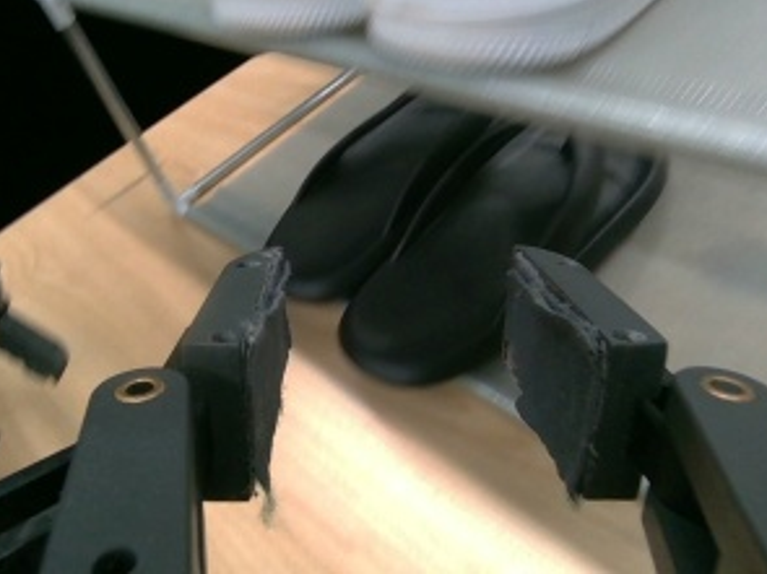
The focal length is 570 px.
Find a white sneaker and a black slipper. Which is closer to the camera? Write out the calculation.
White sneaker: at (482, 9), depth ≈ 16.6 cm
Black slipper: at (344, 224), depth ≈ 38.2 cm
Compare the depths: 16.6 < 38.2
Closer to the camera: white sneaker
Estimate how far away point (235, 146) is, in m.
0.554
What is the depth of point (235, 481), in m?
0.075
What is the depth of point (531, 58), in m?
0.168
